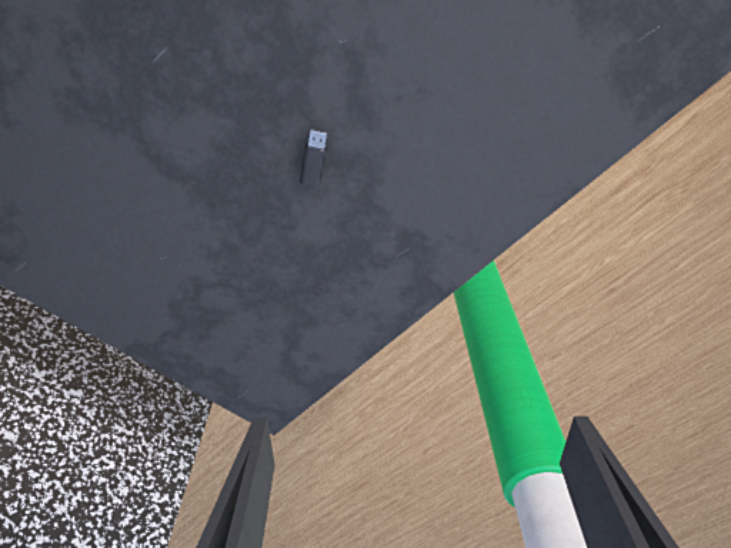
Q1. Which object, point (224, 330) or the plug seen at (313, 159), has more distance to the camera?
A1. Point (224, 330).

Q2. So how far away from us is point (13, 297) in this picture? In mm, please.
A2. Roughly 713 millimetres.

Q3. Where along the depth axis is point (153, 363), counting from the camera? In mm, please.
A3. Roughly 510 millimetres.

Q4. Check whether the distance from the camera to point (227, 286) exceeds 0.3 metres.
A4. Yes.

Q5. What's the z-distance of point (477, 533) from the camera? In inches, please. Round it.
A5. Its depth is about 84 inches.

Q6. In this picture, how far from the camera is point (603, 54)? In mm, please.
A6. Its depth is about 352 millimetres.

